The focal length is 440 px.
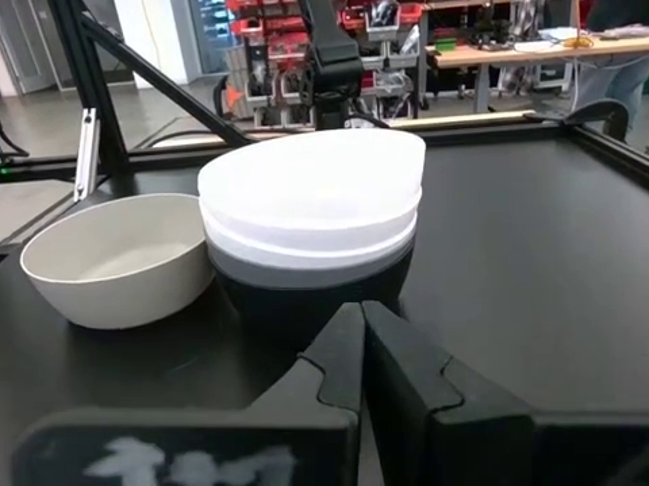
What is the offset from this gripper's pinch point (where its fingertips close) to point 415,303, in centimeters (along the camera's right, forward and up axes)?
(6.3, 23.9, -2.9)

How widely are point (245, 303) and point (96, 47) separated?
1.805 feet

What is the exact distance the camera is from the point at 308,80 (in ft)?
2.16

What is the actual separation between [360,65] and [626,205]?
15.33 inches

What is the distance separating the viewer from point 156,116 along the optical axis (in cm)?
379.4

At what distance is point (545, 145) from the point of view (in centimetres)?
64.8

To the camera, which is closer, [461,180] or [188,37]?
[461,180]

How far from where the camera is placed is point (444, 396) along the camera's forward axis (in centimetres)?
6.1

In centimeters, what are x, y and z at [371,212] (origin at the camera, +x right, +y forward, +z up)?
(2.8, 27.0, 1.9)

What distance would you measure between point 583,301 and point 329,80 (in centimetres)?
45.9

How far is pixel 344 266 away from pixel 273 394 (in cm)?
21.2

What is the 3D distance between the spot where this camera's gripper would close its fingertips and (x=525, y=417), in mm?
73

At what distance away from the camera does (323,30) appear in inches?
25.11

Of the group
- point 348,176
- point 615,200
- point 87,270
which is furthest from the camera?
point 615,200

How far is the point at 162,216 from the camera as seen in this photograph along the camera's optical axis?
43.5 centimetres

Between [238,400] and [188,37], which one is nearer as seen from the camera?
[238,400]

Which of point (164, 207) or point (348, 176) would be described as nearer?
point (348, 176)

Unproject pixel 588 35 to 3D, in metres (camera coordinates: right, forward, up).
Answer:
(1.291, 2.154, 1.015)

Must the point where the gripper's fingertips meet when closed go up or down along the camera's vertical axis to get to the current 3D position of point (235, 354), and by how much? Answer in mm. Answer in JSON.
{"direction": "down", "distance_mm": 61}

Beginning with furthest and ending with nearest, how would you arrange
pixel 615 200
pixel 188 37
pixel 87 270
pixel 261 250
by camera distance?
pixel 188 37 > pixel 615 200 > pixel 87 270 > pixel 261 250

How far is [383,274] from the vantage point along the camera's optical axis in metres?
0.29

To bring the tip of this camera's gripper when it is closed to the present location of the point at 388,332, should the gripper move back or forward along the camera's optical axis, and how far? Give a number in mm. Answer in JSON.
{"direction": "back", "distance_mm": 24}

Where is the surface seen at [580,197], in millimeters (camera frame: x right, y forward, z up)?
(282, 485, 50)

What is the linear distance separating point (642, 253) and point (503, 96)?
11.072 feet

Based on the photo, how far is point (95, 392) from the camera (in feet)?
0.96

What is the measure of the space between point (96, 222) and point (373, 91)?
1971mm

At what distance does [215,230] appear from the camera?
0.924 ft
